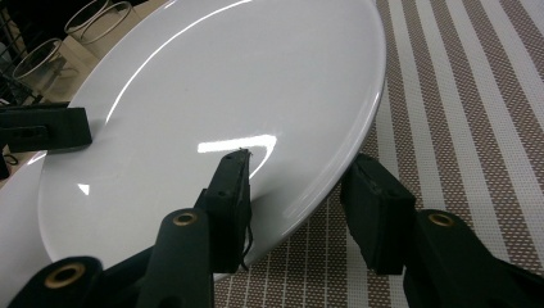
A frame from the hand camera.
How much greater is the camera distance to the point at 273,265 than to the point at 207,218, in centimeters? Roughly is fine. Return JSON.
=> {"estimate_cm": 11}
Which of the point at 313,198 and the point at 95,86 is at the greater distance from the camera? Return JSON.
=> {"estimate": "point at 95,86"}
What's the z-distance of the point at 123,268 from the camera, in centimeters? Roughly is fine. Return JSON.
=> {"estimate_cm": 6}
